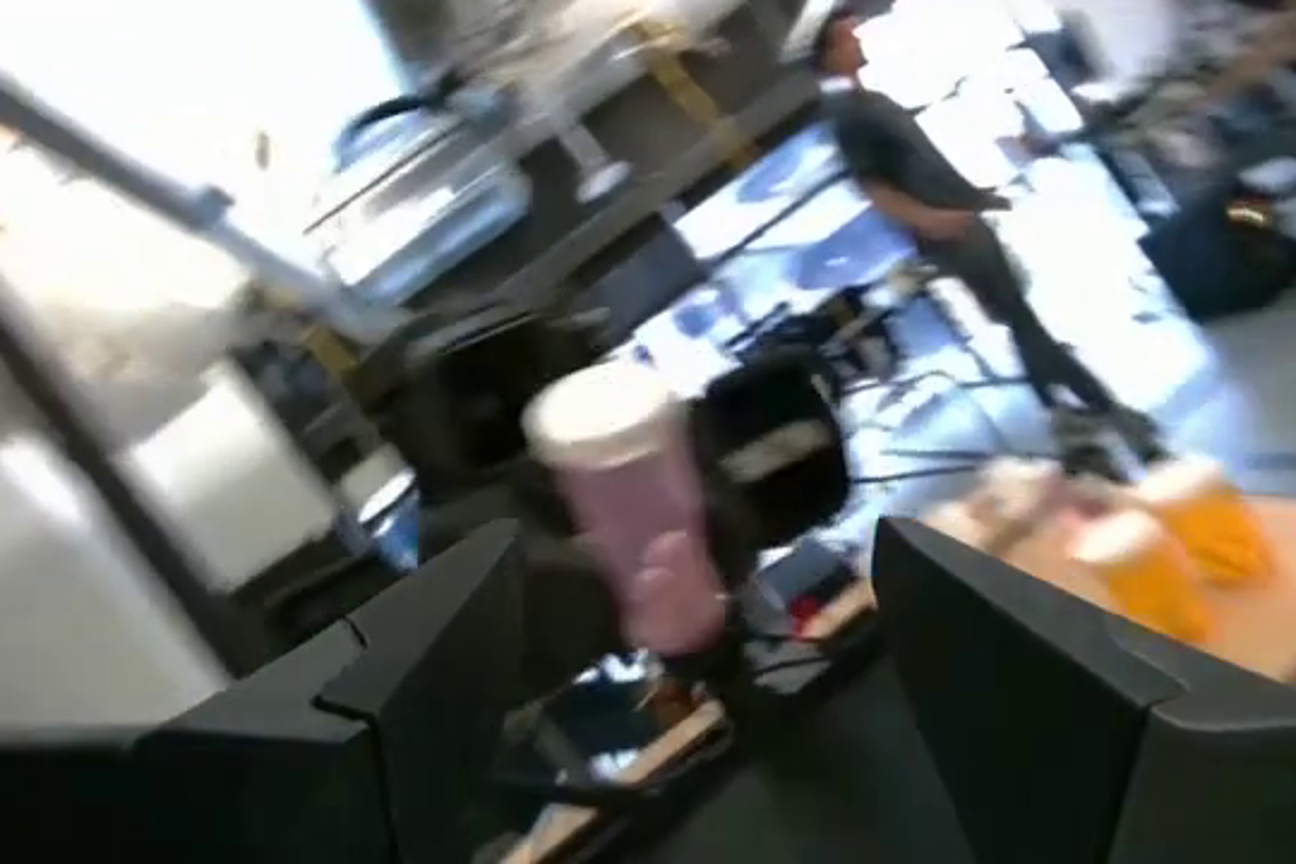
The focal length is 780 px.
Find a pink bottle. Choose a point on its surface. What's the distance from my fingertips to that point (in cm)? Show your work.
Where the fingertips would meet: at (720, 556), depth ≈ 10.9 cm
Pink bottle: at (608, 433), depth ≈ 14.2 cm
Ahead = object depth − fingertip depth = 14.2 − 10.9 = 3.3 cm
Right of the fingertips ≈ -1.7 cm
Down from the fingertips ≈ -1.7 cm
Distance = √(ahead² + right² + down²) = √(3.3² + (-1.7)² + (-1.7)²) = 4.1 cm
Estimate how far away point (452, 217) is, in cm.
395.0
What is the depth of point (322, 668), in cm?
6.6
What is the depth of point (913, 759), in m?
0.577
